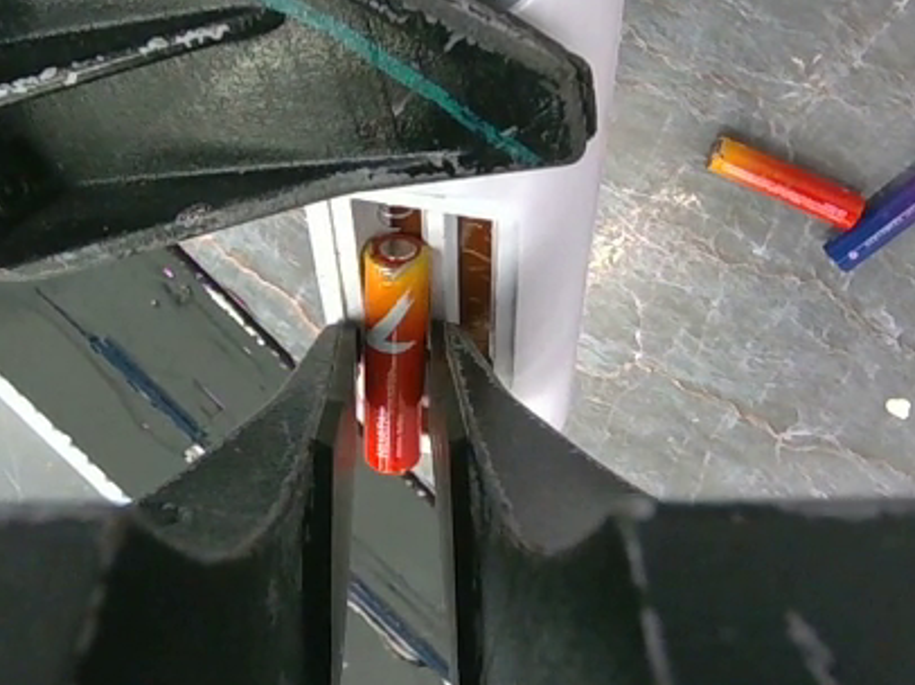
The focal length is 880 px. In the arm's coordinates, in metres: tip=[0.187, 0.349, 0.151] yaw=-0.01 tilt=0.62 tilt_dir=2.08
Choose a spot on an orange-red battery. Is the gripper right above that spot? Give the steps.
Orange-red battery: pixel (393, 343)
Where the gripper would land: (388, 336)
Gap right in the image ≈ 0.005 m
Gap up in the image ≈ 0.005 m
Image right, in the arm's axes = (cos(yaw), sin(yaw)) = (cos(-0.01), sin(-0.01)) = (1.000, -0.010)
Image up, in the arm's axes = (-sin(yaw), cos(yaw)) = (0.010, 1.000)
Move = gap right · image right + gap up · image up = 0.005 · (1.000, -0.010) + 0.005 · (0.010, 1.000) = (0.005, 0.005) m
Goal = tip + move = (0.187, 0.349) + (0.005, 0.005) = (0.192, 0.354) m
Length of the move = √(0.005² + 0.005²) = 0.007 m
Lined up (within 0.02 m)? 0.007 < 0.02, so yes
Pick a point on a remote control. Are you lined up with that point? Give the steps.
Remote control: pixel (587, 25)
Where the gripper would land: (388, 336)
Gap right in the image ≈ 0.033 m
Gap up in the image ≈ 0.056 m
Image right, in the arm's axes = (cos(yaw), sin(yaw)) = (cos(-0.01), sin(-0.01)) = (1.000, -0.010)
Image up, in the arm's axes = (-sin(yaw), cos(yaw)) = (0.010, 1.000)
Move = gap right · image right + gap up · image up = 0.033 · (1.000, -0.010) + 0.056 · (0.010, 1.000) = (0.034, 0.056) m
Goal = tip + move = (0.187, 0.349) + (0.034, 0.056) = (0.221, 0.405) m
Length of the move = √(0.034² + 0.056²) = 0.066 m
Lined up (within 0.02 m)? 0.066 ≥ 0.02, so no
